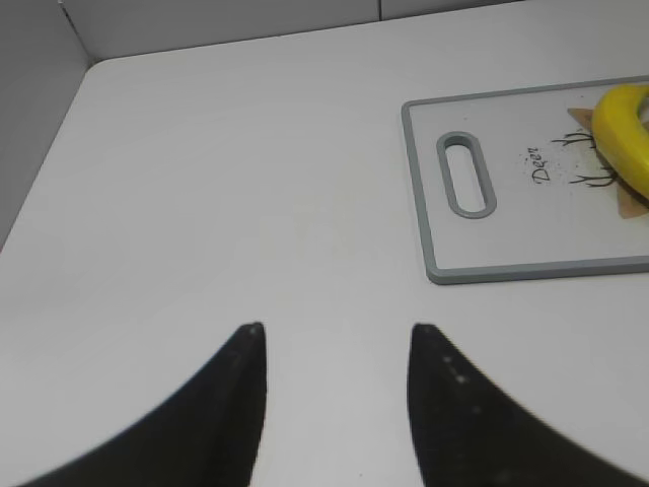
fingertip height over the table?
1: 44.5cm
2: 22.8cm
2: 22.8cm
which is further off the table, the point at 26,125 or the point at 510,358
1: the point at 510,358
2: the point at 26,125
2: the point at 26,125
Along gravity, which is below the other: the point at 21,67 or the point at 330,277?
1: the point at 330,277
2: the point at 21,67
1: the point at 330,277
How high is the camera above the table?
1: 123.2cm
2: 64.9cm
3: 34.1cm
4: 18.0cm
3: 34.1cm
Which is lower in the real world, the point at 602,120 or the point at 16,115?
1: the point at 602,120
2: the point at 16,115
1: the point at 602,120
